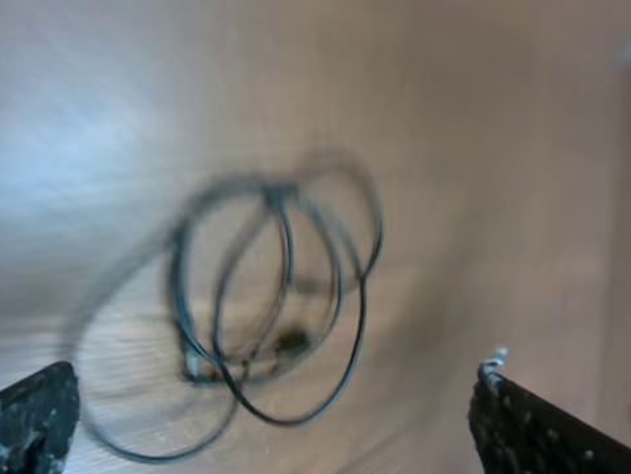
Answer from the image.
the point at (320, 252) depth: 38 centimetres
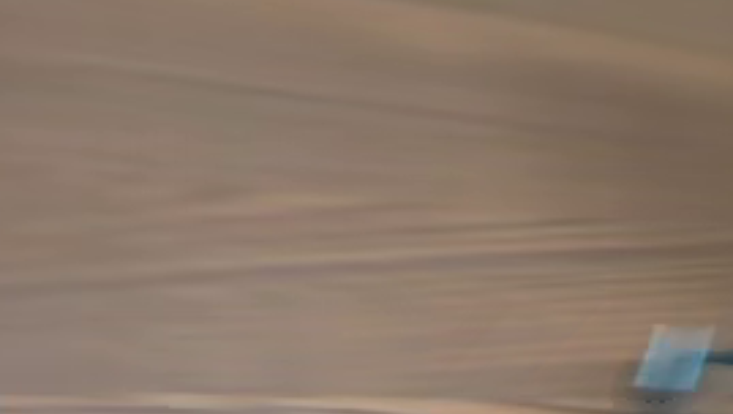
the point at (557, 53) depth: 63 centimetres
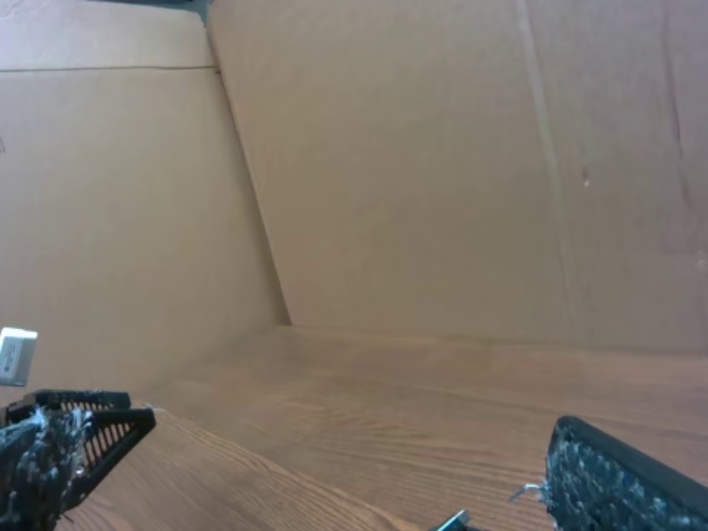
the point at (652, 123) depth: 55 centimetres
